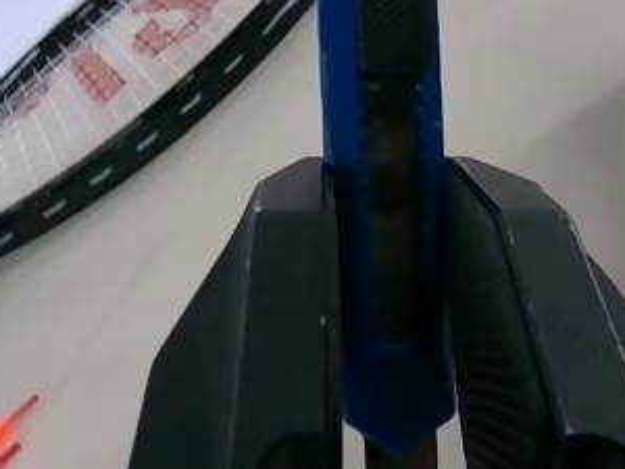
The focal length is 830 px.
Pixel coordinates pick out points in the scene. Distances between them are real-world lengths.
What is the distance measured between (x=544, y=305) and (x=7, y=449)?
295 millimetres

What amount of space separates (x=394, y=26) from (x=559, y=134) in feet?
0.540

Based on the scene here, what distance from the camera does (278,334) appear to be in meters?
0.066

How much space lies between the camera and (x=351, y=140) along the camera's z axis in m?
0.089

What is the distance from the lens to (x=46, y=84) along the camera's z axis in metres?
0.527

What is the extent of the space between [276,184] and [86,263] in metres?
0.310

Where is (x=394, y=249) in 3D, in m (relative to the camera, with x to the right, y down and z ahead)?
(0.009, 0.001, 0.088)

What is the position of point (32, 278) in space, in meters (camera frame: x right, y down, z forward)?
(-0.135, 0.020, 0.403)

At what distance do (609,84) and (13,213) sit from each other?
0.287m

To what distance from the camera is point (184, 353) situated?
68 millimetres

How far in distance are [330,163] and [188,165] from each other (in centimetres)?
29.6

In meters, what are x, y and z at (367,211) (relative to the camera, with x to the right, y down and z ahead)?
(0.006, -0.003, 0.088)

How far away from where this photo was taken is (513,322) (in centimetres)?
6.7

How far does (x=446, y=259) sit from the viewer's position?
0.287 feet

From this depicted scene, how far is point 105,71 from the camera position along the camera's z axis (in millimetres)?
485

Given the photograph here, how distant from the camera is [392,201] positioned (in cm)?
8.8

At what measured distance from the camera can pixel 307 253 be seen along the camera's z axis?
72 millimetres
